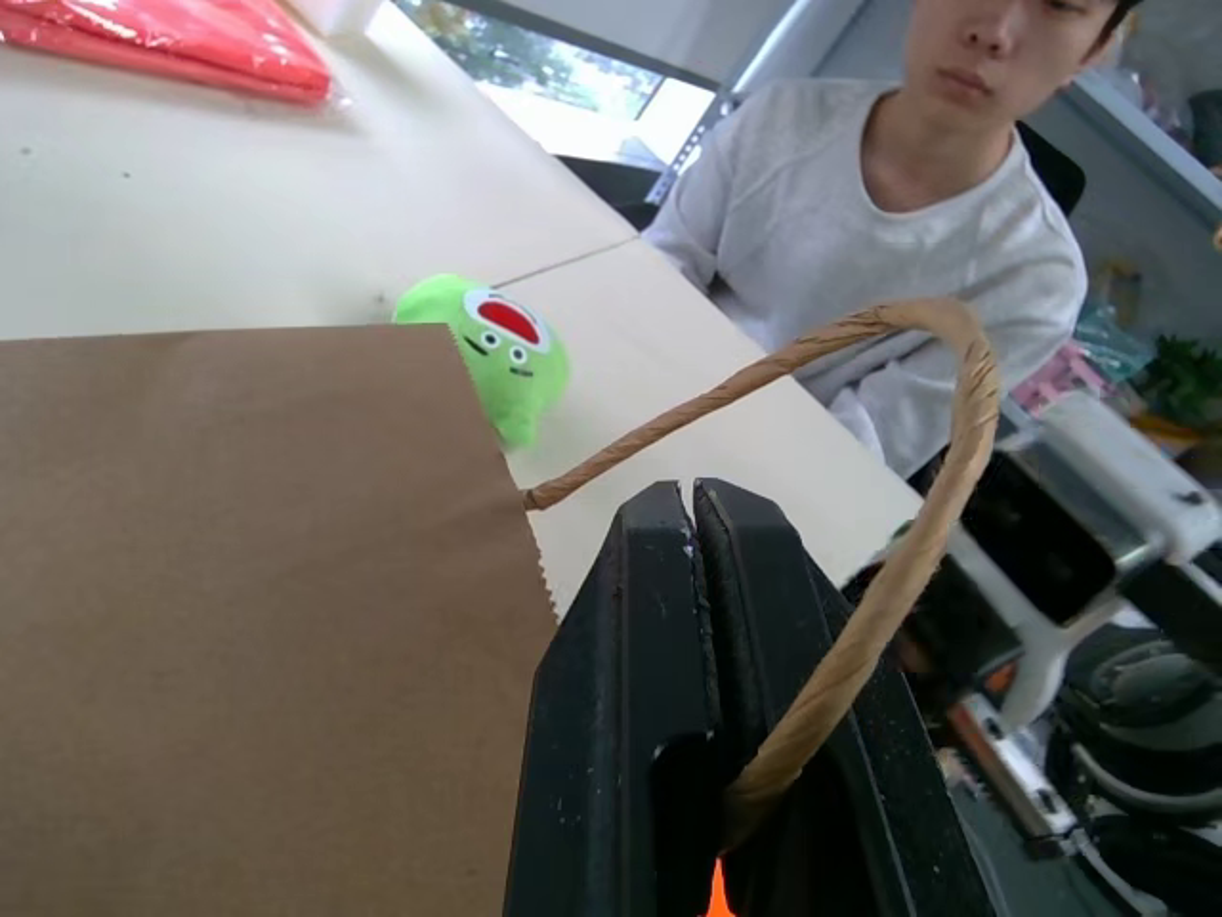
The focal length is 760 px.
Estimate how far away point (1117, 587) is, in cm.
16.6
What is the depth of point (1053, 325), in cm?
75.6
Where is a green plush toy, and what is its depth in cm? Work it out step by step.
Pixel: (516, 358)
Opposite edges: (429, 280), (547, 405)
Span in pixels = √((547 - 429)² + (405 - 280)²) = 172 px
Real span ≈ 8.5 cm
Depth = focal length · real span / span in pixels = 760 · 8.5 / 172 = 37.6 cm
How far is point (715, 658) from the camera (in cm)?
6.6
